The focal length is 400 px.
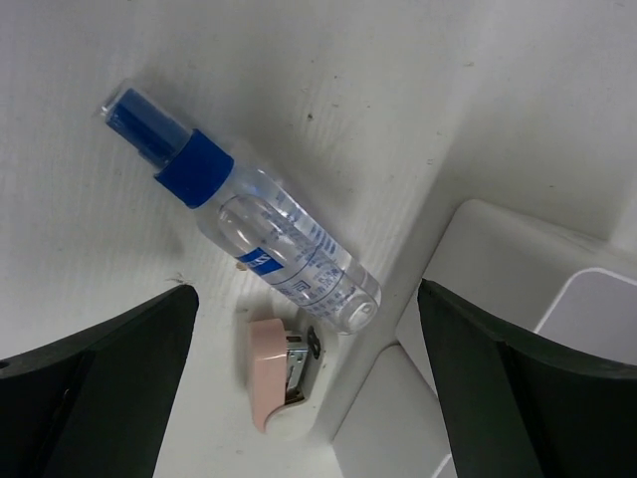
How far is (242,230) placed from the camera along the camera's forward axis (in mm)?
135

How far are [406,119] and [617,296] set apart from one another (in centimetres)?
11.7

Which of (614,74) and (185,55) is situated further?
(614,74)

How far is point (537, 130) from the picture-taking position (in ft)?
0.64

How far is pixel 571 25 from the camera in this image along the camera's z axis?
6.82 inches

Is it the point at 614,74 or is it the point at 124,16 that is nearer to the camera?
the point at 124,16

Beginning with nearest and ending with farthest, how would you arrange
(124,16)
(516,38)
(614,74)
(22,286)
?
1. (124,16)
2. (22,286)
3. (516,38)
4. (614,74)

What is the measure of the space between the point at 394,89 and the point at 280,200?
0.07m

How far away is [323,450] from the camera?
26.0 centimetres

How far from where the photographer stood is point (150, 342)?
110 millimetres

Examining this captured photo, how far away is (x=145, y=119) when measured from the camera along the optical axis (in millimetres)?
117

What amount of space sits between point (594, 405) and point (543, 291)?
10.5 cm

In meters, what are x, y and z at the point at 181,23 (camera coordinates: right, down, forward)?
(-0.045, -0.071, 0.126)

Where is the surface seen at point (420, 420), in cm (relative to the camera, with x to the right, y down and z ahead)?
(4.9, 8.7, 19.1)

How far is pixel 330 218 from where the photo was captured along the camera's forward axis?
0.585 feet

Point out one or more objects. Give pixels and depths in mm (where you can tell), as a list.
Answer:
- small pink stapler (274,378): 180 mm
- clear bottle (269,249)

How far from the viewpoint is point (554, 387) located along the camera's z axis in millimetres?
63

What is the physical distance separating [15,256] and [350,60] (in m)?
0.14
